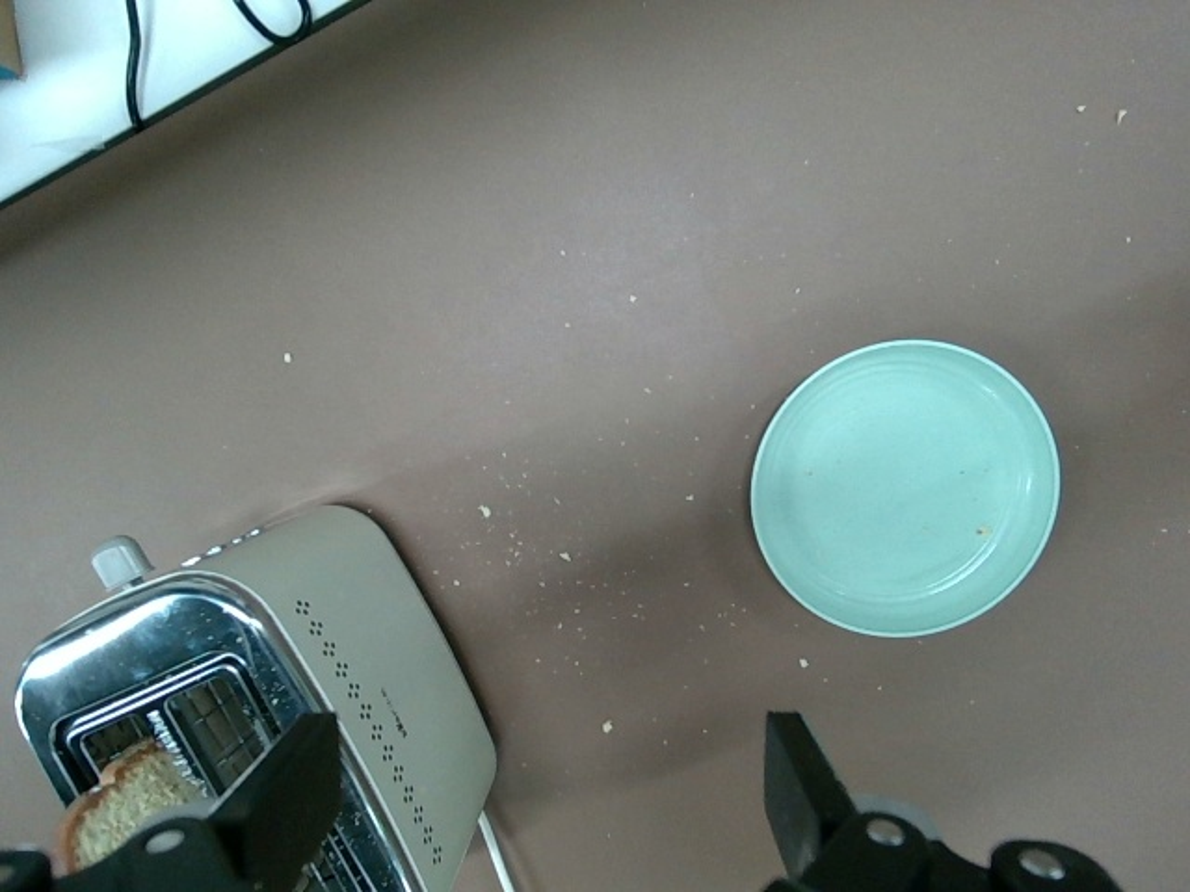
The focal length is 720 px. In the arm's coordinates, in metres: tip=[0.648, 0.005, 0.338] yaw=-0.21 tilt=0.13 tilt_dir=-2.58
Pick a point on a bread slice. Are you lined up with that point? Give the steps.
Bread slice: at (142, 781)
Going straight down, the gripper lands at: (632, 455)
Offset right in the picture ≈ -0.236 m
Offset up in the picture ≈ -0.130 m
Picture right, in the arm's axes = (cos(yaw), sin(yaw)) = (cos(-0.21), sin(-0.21)) = (0.978, -0.208)
Picture up, in the arm's axes = (-sin(yaw), cos(yaw)) = (0.208, 0.978)
Move = offset right × picture right + offset up × picture up = -0.236 × (0.978, -0.208) + (-0.130) × (0.208, 0.978) = (-0.258, -0.078) m
Target = tip + move = (0.648, 0.005) + (-0.258, -0.078) = (0.390, -0.073) m
Length of the move = √((-0.258)² + (-0.078)²) = 0.270 m
Lined up (within 0.02 m)? 0.270 ≥ 0.02, so no
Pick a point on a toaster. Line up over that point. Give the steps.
Toaster: at (300, 617)
Going straight down, the gripper lands at: (632, 455)
Offset right in the picture ≈ -0.164 m
Offset up in the picture ≈ -0.056 m
Picture right, in the arm's axes = (cos(yaw), sin(yaw)) = (cos(-0.21), sin(-0.21)) = (0.978, -0.208)
Picture up, in the arm's axes = (-sin(yaw), cos(yaw)) = (0.208, 0.978)
Move = offset right × picture right + offset up × picture up = -0.164 × (0.978, -0.208) + (-0.056) × (0.208, 0.978) = (-0.172, -0.021) m
Target = tip + move = (0.648, 0.005) + (-0.172, -0.021) = (0.476, -0.016) m
Length of the move = √((-0.172)² + (-0.021)²) = 0.173 m
Already lined up (within 0.02 m)? 0.173 ≥ 0.02, so no
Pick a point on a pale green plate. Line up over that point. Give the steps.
Pale green plate: at (906, 469)
Going straight down, the gripper lands at: (632, 455)
Offset right in the picture ≈ 0.185 m
Offset up in the picture ≈ -0.010 m
Picture right, in the arm's axes = (cos(yaw), sin(yaw)) = (cos(-0.21), sin(-0.21)) = (0.978, -0.208)
Picture up, in the arm's axes = (-sin(yaw), cos(yaw)) = (0.208, 0.978)
Move = offset right × picture right + offset up × picture up = 0.185 × (0.978, -0.208) + (-0.010) × (0.208, 0.978) = (0.179, -0.048) m
Target = tip + move = (0.648, 0.005) + (0.179, -0.048) = (0.827, -0.043) m
Length of the move = √(0.179² + (-0.048)²) = 0.185 m
Already lined up (within 0.02 m)? 0.185 ≥ 0.02, so no
